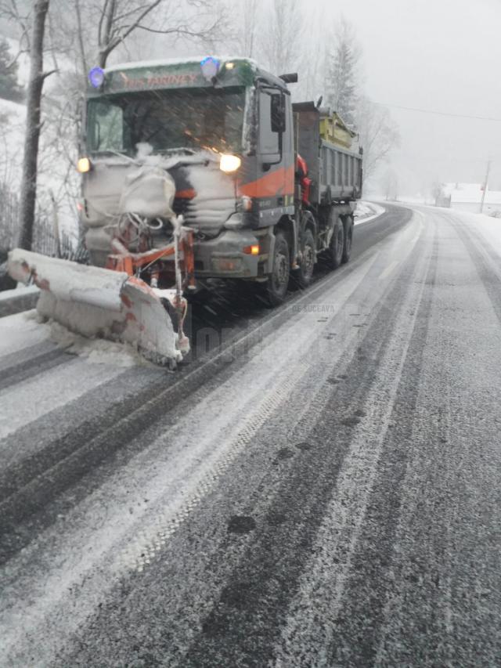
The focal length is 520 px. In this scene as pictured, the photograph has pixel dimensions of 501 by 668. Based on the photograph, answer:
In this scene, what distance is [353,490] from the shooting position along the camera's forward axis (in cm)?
258

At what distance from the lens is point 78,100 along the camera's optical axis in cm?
602

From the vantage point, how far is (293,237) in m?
7.02

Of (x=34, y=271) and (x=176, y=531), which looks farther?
(x=34, y=271)

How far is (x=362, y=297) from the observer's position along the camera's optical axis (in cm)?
716

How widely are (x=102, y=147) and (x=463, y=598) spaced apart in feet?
17.8

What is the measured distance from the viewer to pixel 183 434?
3.15 m

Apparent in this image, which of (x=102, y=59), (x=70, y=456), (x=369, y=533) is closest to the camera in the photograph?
(x=369, y=533)

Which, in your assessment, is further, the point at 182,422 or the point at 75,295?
the point at 75,295

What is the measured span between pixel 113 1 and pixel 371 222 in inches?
617

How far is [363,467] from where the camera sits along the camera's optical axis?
2805mm

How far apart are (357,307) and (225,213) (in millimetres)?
2248

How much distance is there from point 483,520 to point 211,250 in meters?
3.78

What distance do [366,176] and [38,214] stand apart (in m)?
67.3

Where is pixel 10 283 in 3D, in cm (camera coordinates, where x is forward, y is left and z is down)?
(679, 316, -66)

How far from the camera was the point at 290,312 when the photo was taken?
6.36 m

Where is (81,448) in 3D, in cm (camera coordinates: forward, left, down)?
(297, 98, 66)

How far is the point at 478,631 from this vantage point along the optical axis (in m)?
1.77

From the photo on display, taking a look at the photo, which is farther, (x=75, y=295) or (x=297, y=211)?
(x=297, y=211)

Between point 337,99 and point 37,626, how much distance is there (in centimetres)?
4845

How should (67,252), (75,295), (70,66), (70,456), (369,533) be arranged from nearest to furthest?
(369,533), (70,456), (75,295), (67,252), (70,66)

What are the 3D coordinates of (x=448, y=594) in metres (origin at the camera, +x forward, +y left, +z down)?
(1.93, -0.74, 0.97)

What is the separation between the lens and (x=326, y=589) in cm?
194
